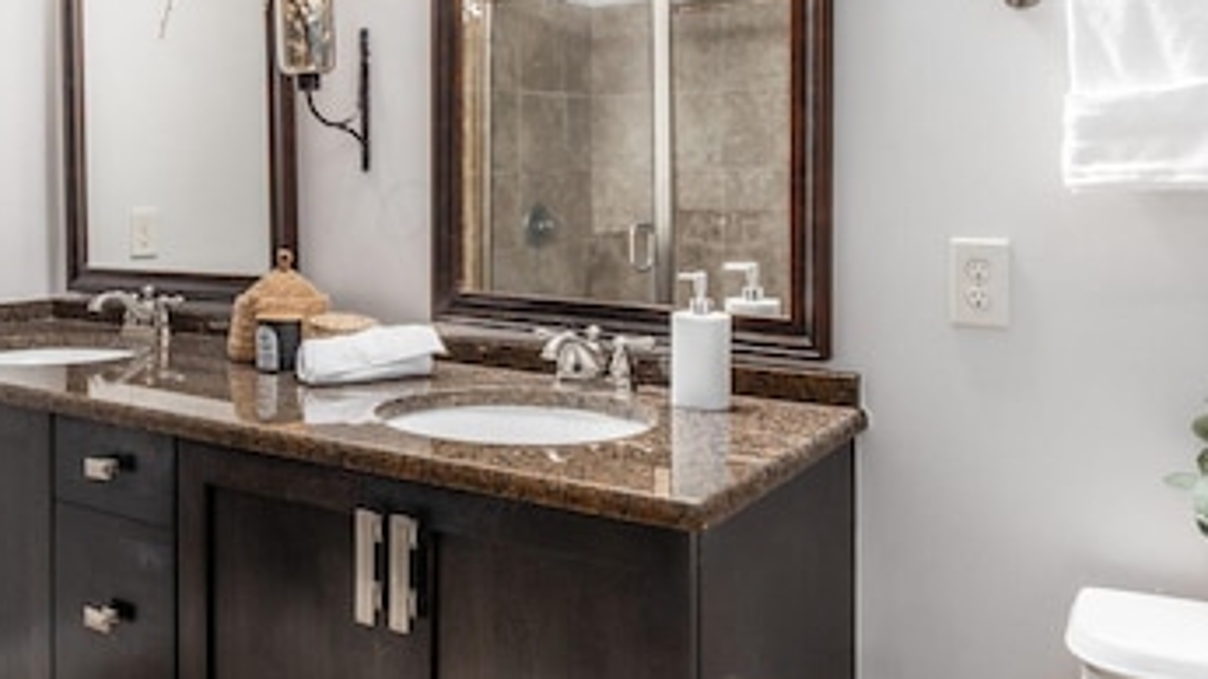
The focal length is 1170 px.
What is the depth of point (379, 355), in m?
1.867
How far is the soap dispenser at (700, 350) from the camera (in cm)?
162.9
